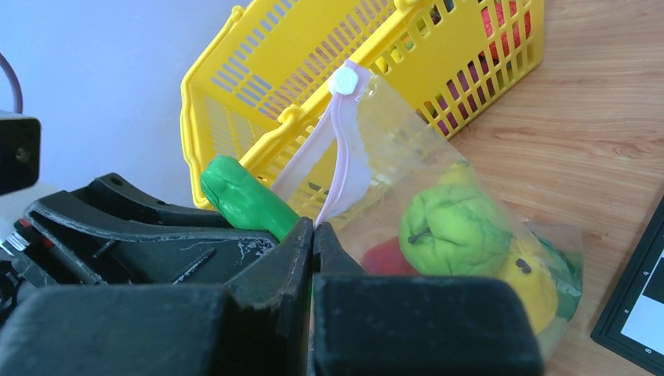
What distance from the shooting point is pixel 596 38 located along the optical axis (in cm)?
41.2

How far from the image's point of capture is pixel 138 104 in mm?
680

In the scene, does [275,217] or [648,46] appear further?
[648,46]

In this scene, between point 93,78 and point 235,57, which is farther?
point 93,78

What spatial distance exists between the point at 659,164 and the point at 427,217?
29.7cm

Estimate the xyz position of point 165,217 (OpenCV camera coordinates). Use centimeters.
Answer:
(-10.3, 1.8, 20.5)

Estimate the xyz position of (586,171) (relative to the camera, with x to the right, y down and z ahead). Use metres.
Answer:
(0.277, -0.018, 0.364)

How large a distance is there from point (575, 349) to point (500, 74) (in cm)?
31.3

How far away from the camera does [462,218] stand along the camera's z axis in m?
0.201

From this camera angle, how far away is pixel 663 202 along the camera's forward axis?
29.7 cm

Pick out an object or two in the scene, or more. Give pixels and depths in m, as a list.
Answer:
- green fruit (454, 228): 0.200 m

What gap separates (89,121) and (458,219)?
707 mm

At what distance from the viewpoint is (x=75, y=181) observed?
642 mm

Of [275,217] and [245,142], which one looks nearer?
[275,217]

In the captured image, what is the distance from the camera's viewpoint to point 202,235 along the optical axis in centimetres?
18.2

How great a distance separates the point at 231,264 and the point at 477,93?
14.92 inches

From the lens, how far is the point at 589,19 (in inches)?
16.79

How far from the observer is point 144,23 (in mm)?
653
